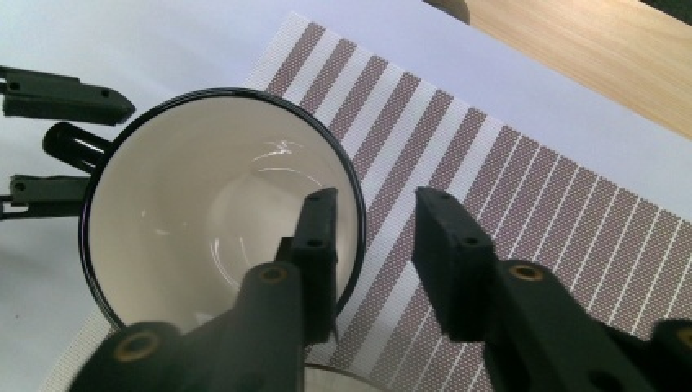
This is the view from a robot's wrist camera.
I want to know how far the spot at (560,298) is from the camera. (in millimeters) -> around 63 mm
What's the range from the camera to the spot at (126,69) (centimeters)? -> around 22.0 cm
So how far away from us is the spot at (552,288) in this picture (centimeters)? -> around 6.5 cm
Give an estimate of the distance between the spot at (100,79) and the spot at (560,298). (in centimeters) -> around 26.3 cm
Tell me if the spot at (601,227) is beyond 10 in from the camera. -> no
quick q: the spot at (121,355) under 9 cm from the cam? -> yes
